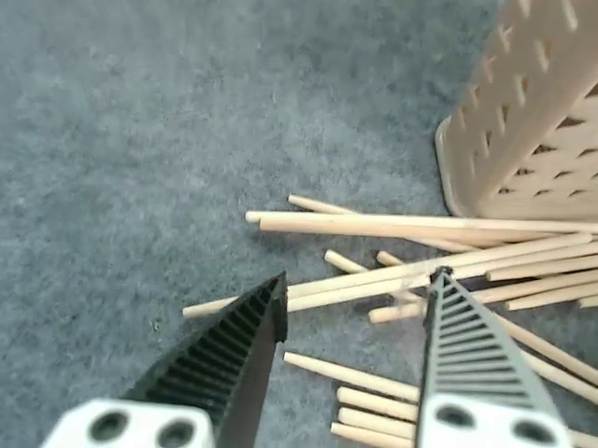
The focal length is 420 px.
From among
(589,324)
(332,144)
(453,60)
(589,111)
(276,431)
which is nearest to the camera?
(589,111)

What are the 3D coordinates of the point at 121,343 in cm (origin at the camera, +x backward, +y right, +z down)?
(-18.7, -7.8, 5.3)

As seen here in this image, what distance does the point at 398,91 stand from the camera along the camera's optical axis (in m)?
0.254

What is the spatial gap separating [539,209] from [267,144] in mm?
140

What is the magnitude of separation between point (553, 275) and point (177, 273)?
0.580ft

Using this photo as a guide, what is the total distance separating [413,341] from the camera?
0.618 feet

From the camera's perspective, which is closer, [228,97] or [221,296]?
[221,296]

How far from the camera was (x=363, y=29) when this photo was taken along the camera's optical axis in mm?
278

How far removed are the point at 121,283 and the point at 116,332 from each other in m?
0.023

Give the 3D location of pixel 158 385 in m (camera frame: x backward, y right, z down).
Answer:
(-0.086, -0.029, 0.033)

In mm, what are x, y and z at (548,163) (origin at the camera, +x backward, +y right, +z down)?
(-163, 96, -23)

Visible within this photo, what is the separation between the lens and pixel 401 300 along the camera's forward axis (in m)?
0.192

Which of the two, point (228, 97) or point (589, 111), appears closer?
point (589, 111)

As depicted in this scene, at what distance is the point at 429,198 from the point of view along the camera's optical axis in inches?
8.71

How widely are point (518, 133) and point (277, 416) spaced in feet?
0.479

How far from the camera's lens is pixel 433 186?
225 millimetres

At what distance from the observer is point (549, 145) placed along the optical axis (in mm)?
153

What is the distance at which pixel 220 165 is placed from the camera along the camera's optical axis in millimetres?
229

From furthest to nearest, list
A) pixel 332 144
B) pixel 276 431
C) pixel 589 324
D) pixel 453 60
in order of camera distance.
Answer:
pixel 453 60, pixel 332 144, pixel 589 324, pixel 276 431

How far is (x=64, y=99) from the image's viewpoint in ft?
0.817

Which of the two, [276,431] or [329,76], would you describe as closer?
[276,431]

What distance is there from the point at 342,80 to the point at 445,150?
0.077m

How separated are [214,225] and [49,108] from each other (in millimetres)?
126
